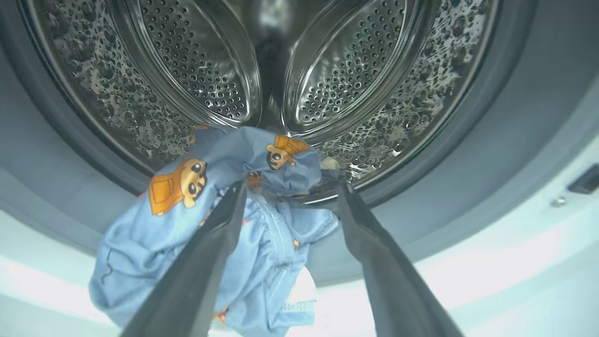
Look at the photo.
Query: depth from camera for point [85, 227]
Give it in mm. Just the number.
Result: 153
